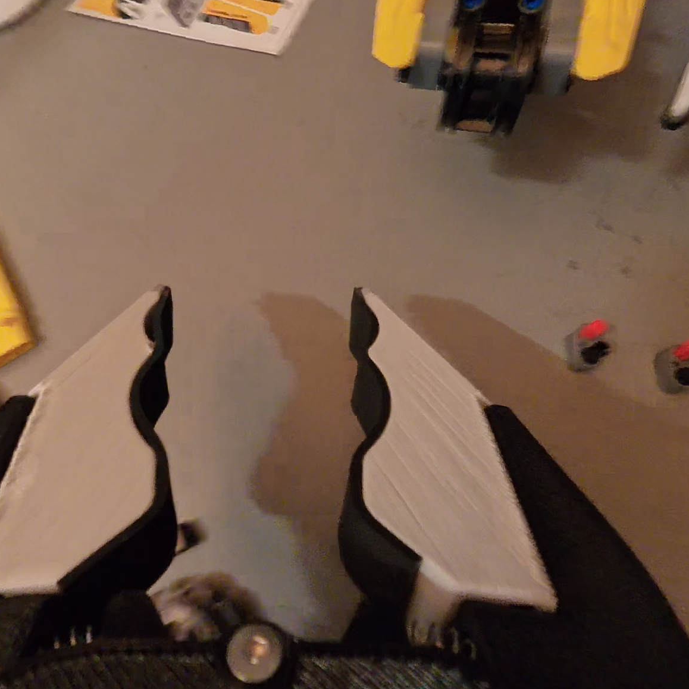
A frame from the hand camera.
In terms of distance to the camera, between the surface at (475,284) and the surface at (193,478) the larger belongs to the surface at (475,284).
Between the surface at (131,262) and the surface at (559,558), the one that comes first in depth is the surface at (559,558).
For the surface at (109,614) versus the surface at (201,373), closer to the camera is the surface at (109,614).
The depth of the surface at (435,320) is 18.7cm.
